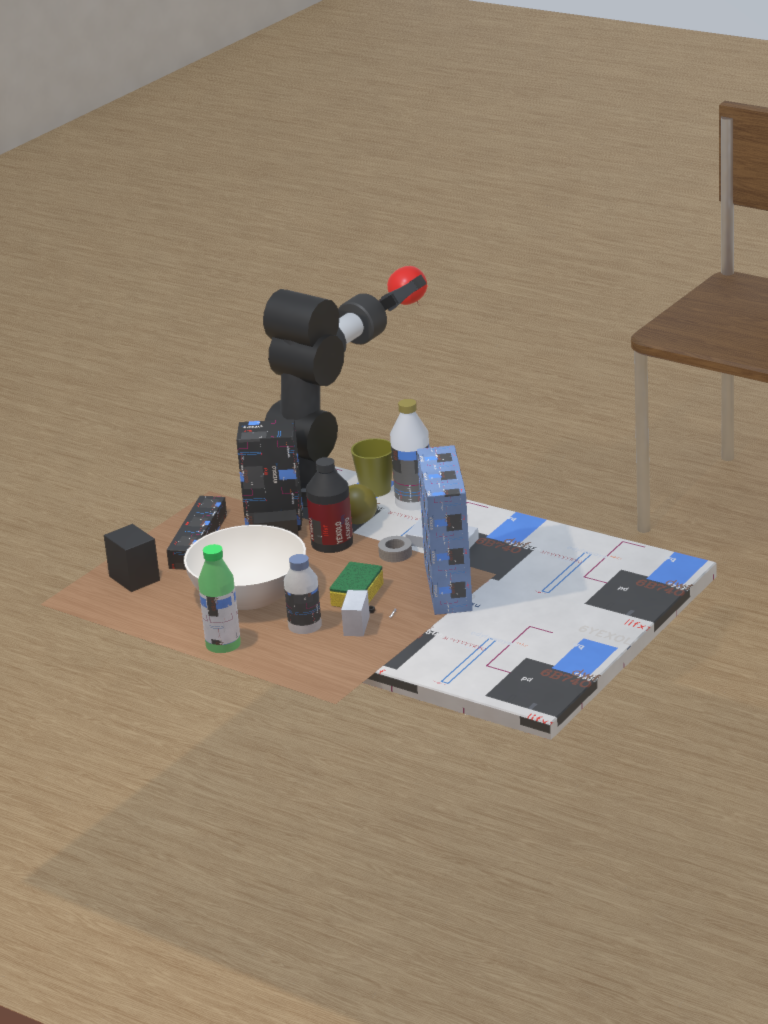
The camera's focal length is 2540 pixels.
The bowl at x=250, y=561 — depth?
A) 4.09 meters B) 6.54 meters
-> A
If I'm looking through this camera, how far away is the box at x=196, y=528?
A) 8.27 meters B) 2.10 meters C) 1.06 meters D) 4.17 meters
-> D
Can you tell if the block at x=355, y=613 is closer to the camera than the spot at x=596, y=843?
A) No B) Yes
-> B
